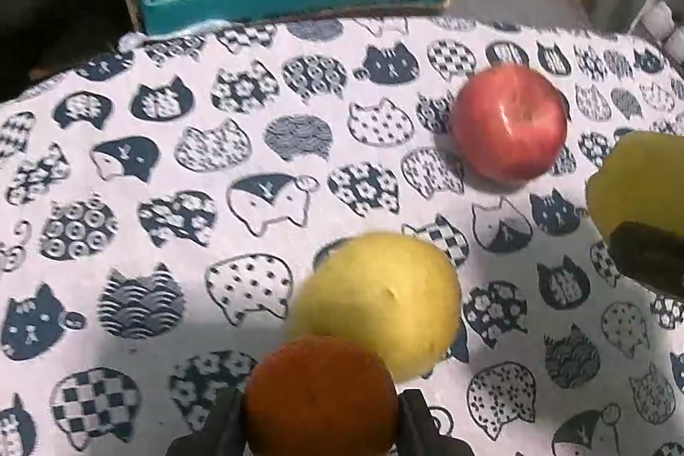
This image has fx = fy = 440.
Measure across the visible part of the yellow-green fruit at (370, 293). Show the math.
Actual size ≈ 5.9 cm
Opposite edges: (316, 269), (456, 331)
Size in pixels = sqrt((456 - 316)^2 + (331 - 269)^2) = 153 px
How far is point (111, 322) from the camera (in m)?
0.183
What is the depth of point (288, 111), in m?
0.253
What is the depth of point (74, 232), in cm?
19.2
